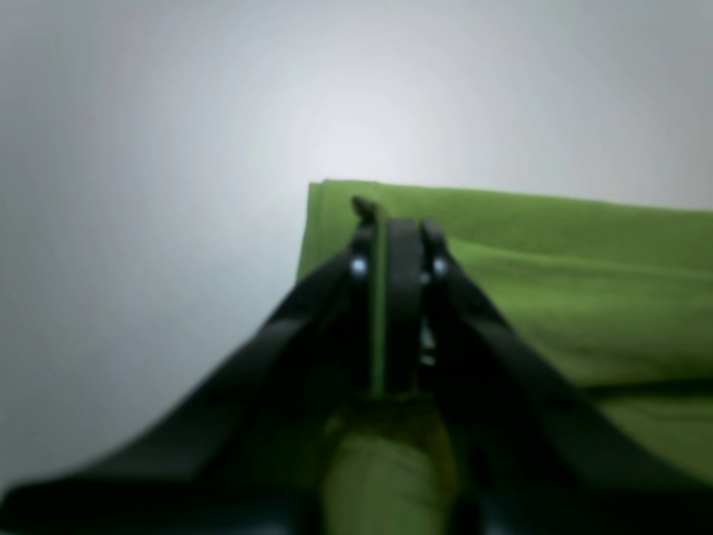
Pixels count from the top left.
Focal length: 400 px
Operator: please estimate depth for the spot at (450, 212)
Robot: The spot at (450, 212) sits about 14.7 cm away.
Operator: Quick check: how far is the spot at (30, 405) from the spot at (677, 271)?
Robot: Around 23.7 cm.
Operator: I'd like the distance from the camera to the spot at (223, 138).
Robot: Maybe 17.5 cm.
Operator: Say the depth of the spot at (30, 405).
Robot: Somewhere near 14.9 cm.
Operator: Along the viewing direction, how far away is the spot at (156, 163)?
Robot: Its depth is about 17.4 cm.
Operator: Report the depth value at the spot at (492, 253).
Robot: The spot at (492, 253) sits about 14.2 cm away.
